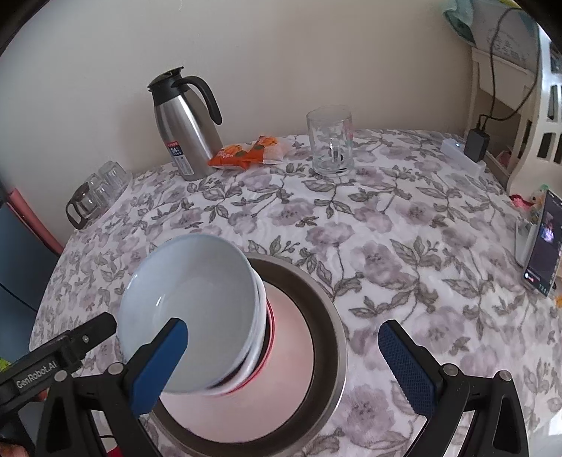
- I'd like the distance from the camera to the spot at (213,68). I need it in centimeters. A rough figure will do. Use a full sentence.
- The spot at (213,68) is at a depth of 46 centimeters.
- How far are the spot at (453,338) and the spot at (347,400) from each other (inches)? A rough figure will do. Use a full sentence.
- Taking depth into account, the spot at (453,338) and the spot at (347,400) are 6 inches apart.
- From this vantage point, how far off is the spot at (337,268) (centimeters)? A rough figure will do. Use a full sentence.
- Measured from the camera, the spot at (337,268) is 29 centimeters away.
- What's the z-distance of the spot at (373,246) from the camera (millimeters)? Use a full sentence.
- The distance between the lens and the spot at (373,246) is 303 millimeters.
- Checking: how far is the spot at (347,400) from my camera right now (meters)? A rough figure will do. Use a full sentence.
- The spot at (347,400) is at a depth of 0.18 meters.
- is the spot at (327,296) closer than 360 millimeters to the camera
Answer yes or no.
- yes
